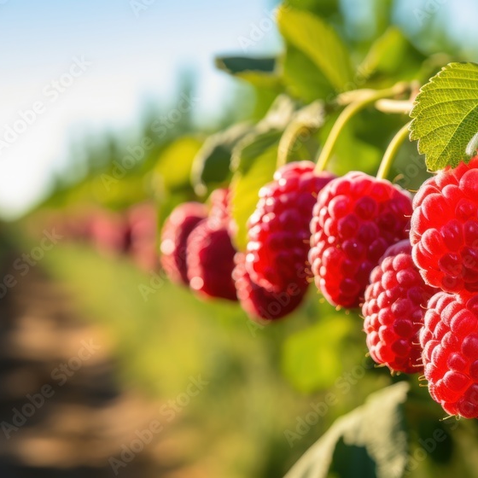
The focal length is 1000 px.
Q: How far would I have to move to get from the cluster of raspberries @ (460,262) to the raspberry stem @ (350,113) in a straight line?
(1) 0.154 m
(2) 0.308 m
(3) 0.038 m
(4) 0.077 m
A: 4
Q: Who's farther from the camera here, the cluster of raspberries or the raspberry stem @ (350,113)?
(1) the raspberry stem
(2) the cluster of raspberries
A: 1
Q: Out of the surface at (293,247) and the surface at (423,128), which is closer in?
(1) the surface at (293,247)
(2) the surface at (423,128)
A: 2
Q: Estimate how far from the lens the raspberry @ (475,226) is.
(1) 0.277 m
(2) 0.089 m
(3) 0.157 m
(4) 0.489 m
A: 3
